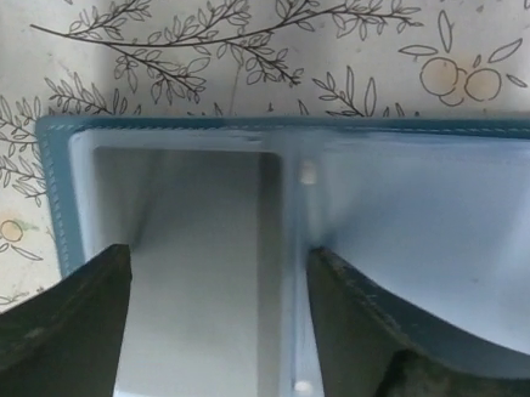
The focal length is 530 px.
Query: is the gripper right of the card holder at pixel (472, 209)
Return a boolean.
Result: false
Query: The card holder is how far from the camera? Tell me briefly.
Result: Estimated at 13.7 centimetres.
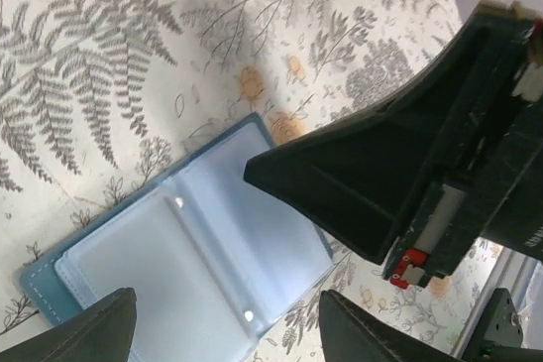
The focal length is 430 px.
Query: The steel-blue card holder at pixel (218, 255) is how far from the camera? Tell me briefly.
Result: Estimated at 21.8 centimetres.
